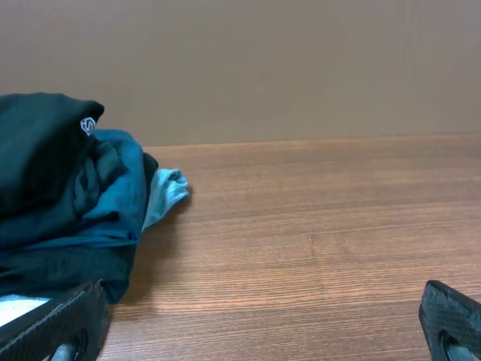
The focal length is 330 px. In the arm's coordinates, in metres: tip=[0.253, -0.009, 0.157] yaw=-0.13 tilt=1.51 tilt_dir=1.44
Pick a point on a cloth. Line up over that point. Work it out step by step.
Cloth: pixel (19, 139)
Going straight down, the gripper lands: below the picture
Offset right in the picture ≈ -0.215 m
Offset up in the picture ≈ 0.194 m
Picture right, in the arm's axes = (cos(yaw), sin(yaw)) = (cos(-0.13), sin(-0.13)) = (0.992, -0.130)
Picture up, in the arm's axes = (-sin(yaw), cos(yaw)) = (0.130, 0.992)
Move = offset right * picture right + offset up * picture up = -0.215 * (0.992, -0.130) + 0.194 * (0.130, 0.992) = (-0.188, 0.220) m
Target = tip + move = (0.253, -0.009) + (-0.188, 0.220) = (0.065, 0.211) m
Distance to move = sqrt((-0.188)^2 + 0.220^2) = 0.289 m
Lined up before moving (within 0.02 m)? 0.289 >= 0.02, so no
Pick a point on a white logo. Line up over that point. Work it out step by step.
White logo: pixel (88, 123)
Going straight down, the gripper lands: below the picture
Offset right in the picture ≈ -0.208 m
Offset up in the picture ≈ 0.293 m
Picture right, in the arm's axes = (cos(yaw), sin(yaw)) = (cos(-0.13), sin(-0.13)) = (0.992, -0.130)
Picture up, in the arm's axes = (-sin(yaw), cos(yaw)) = (0.130, 0.992)
Move = offset right * picture right + offset up * picture up = -0.208 * (0.992, -0.130) + 0.293 * (0.130, 0.992) = (-0.168, 0.318) m
Target = tip + move = (0.253, -0.009) + (-0.168, 0.318) = (0.085, 0.309) m
Distance to move = sqrt((-0.168)^2 + 0.318^2) = 0.360 m
Lined up before moving (within 0.02 m)? 0.360 >= 0.02, so no
